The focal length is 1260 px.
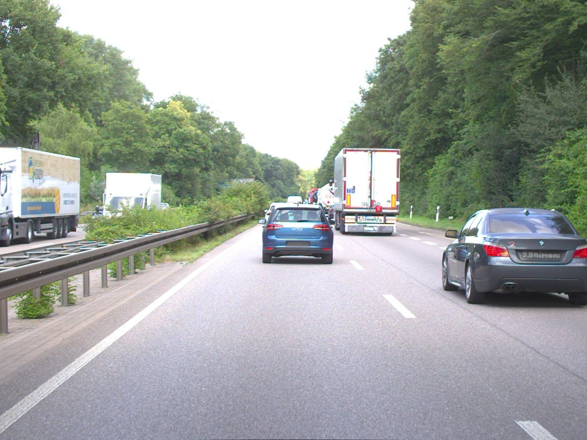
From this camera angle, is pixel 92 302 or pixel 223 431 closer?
pixel 223 431

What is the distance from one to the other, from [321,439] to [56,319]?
901 centimetres

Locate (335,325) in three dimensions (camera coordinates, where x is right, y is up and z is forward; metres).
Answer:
(0.52, -1.30, 15.60)

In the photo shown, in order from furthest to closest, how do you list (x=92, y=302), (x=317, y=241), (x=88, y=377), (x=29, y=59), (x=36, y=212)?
(x=29, y=59), (x=36, y=212), (x=317, y=241), (x=92, y=302), (x=88, y=377)

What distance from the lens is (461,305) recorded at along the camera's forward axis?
61.4 ft

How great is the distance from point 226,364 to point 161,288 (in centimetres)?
980

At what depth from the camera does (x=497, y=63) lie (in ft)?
214

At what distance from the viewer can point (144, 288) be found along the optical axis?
2157 cm

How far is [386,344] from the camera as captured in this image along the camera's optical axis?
532 inches

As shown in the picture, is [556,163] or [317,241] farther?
[556,163]

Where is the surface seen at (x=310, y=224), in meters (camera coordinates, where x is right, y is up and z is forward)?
(0.39, -0.11, 29.25)

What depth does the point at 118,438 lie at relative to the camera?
8.09m

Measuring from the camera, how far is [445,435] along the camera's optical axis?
8.26m

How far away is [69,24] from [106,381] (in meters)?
69.9

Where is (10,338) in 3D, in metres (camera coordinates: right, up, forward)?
(-3.22, -1.34, 14.30)

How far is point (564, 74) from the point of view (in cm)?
5992

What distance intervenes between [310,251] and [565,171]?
25.5 m

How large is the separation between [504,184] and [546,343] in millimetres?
55289

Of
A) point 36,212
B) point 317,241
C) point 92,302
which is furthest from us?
point 36,212

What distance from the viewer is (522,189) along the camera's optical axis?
66807 millimetres

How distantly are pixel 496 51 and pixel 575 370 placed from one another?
53825 mm

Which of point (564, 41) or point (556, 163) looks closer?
point (556, 163)

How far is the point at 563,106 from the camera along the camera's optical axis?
54233 millimetres
